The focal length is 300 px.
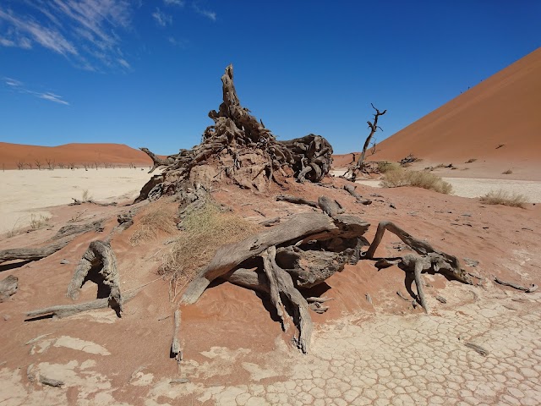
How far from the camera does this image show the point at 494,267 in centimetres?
508

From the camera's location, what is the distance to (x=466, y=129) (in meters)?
38.8

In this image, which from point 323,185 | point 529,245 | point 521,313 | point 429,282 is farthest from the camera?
point 323,185

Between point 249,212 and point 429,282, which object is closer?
point 429,282

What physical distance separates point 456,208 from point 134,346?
31.0 feet

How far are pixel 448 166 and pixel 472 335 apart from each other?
2821 cm

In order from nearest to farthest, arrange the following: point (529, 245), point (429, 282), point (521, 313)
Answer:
1. point (521, 313)
2. point (429, 282)
3. point (529, 245)

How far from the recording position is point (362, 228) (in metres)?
4.14

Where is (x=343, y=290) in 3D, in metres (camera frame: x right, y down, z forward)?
(1.01, 1.21, 4.17)

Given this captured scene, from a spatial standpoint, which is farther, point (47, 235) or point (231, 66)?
point (231, 66)

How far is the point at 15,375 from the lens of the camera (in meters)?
2.69

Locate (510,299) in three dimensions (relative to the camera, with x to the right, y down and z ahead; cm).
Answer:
(337, 135, 423)

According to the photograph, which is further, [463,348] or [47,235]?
[47,235]

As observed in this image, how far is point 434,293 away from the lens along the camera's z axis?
4316 millimetres

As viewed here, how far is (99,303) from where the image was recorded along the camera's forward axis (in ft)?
12.4

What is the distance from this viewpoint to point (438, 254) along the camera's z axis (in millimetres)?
4773

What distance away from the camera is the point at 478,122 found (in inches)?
1531

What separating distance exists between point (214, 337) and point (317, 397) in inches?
49.2

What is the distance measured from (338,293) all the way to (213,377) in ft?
6.67

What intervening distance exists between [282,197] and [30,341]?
5733 mm

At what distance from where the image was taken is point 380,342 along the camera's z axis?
326 cm

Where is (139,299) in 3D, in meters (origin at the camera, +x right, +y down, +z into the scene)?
(-1.64, 1.22, 3.79)

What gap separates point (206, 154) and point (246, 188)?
1.49 metres
